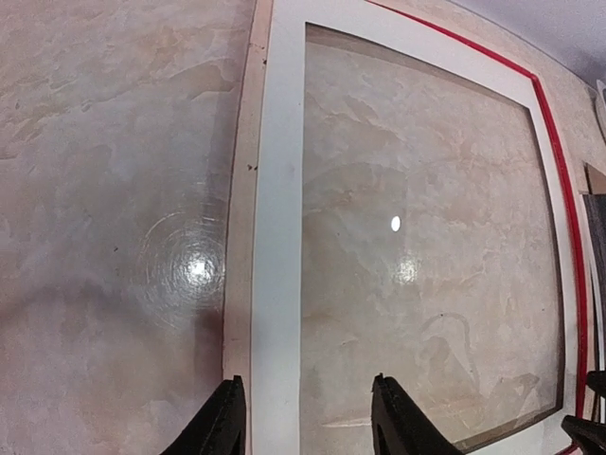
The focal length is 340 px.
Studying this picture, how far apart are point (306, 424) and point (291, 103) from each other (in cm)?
19.8

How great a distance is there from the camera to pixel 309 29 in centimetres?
23.4

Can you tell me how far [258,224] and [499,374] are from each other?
8.30 inches

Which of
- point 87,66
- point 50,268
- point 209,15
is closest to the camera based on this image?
point 50,268

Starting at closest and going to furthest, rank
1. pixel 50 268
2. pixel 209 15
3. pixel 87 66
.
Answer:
1. pixel 50 268
2. pixel 87 66
3. pixel 209 15

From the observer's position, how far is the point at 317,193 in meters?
0.202

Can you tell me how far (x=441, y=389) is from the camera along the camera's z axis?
19.4 cm

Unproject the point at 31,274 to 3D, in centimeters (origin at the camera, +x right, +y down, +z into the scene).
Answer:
(-15.3, 2.6, 14.3)

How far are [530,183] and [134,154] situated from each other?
0.328 meters

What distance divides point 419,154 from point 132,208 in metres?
0.196

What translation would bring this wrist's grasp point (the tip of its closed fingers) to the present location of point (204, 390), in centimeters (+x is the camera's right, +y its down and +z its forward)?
(-5.4, 3.5, 6.3)

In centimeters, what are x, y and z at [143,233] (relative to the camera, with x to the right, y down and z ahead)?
(-8.7, 0.3, 16.8)

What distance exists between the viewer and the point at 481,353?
209mm

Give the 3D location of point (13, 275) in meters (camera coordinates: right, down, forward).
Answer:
(-0.166, 0.027, 0.139)

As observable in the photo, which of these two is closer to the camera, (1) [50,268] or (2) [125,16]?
(1) [50,268]

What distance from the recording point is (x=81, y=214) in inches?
6.29

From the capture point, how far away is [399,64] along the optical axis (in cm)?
25.1

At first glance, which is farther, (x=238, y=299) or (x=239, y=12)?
(x=239, y=12)

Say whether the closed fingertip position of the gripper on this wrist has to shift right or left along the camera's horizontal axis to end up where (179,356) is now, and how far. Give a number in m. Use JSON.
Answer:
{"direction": "left", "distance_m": 0.066}

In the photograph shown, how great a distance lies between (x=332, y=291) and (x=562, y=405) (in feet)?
0.888

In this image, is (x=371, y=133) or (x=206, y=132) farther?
(x=371, y=133)

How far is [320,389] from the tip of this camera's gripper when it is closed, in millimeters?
90

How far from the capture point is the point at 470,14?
31.9 cm

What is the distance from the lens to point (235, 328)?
0.170m

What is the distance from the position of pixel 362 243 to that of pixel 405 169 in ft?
0.216

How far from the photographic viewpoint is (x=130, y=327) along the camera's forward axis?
155 mm

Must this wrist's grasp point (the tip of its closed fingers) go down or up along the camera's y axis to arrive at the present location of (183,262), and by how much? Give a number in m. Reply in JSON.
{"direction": "up", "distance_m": 0.033}
